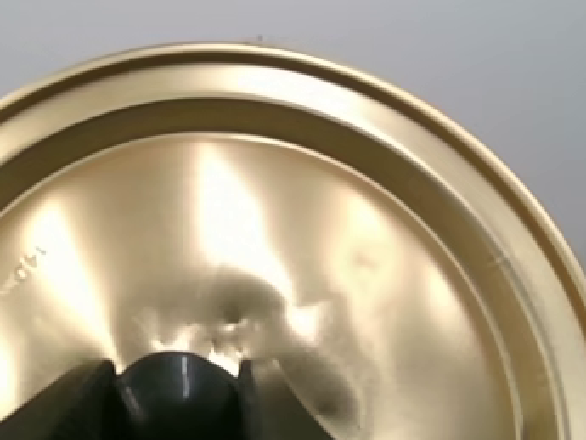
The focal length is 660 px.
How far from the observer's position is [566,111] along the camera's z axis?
53.3cm

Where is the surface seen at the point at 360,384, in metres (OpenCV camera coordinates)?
(0.015, 0.036, 0.145)

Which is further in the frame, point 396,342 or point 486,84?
point 486,84

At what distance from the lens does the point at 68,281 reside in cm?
14.7

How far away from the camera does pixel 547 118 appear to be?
531mm

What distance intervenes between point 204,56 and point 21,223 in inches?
2.26

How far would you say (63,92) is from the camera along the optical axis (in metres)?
0.15

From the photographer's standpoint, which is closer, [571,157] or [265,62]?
[265,62]

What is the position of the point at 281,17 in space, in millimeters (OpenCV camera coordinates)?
(-9, -146, 478)

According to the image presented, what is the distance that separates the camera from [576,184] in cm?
54.7

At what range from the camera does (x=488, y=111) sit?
20.50 inches

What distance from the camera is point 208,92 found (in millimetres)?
149

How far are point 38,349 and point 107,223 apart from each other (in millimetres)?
32

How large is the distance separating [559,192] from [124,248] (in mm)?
472

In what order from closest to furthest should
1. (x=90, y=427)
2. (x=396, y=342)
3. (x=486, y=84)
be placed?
1. (x=90, y=427)
2. (x=396, y=342)
3. (x=486, y=84)

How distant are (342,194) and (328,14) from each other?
360 mm

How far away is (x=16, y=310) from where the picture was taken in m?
0.14
